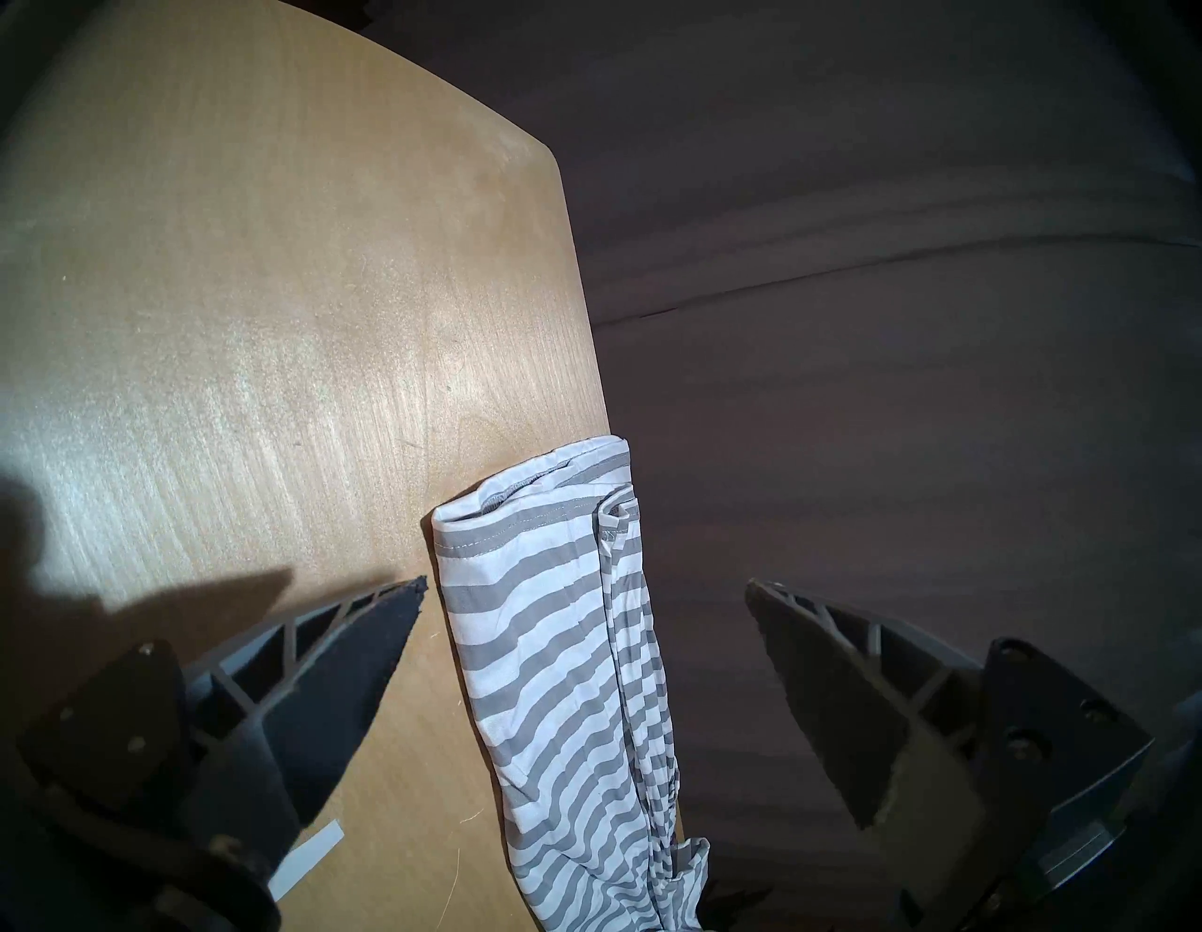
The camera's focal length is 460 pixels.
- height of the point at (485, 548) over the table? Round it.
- 2 cm
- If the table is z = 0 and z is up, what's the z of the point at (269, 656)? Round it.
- 9 cm
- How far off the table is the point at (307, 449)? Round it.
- 0 cm
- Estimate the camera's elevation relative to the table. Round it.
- 18 cm
